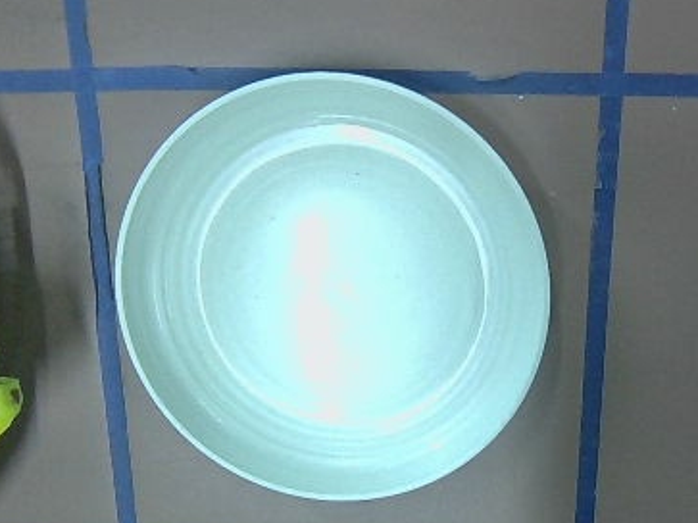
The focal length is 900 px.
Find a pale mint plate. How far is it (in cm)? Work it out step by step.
Pixel: (333, 273)
Endpoints: (118, 286), (548, 286)
Apparent size = 548 - 118 = 430 px
Real size: about 19.5 cm
Distance = focal length * real size / apparent size = 900 * 19.5 / 430 = 40.8 cm
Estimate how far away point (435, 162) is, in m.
0.40
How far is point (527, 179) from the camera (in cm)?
41.2
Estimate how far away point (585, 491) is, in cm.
45.7
